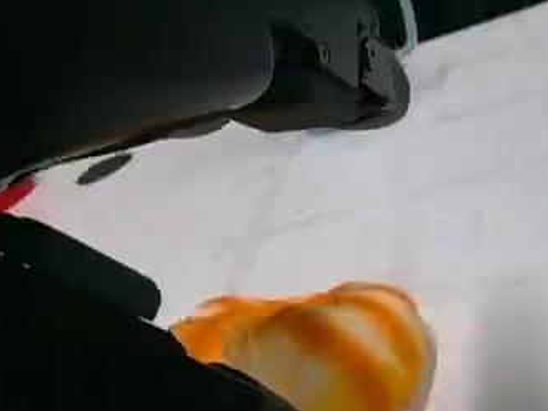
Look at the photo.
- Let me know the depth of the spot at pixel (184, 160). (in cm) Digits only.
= 54.2
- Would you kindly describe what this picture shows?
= Dark gripper parts reach in from the left and top over a whitish surface, with a rounded orange and cream object near the bottom and a bit of red at the left edge.
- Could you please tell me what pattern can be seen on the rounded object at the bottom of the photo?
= Orange streaks over a paler base
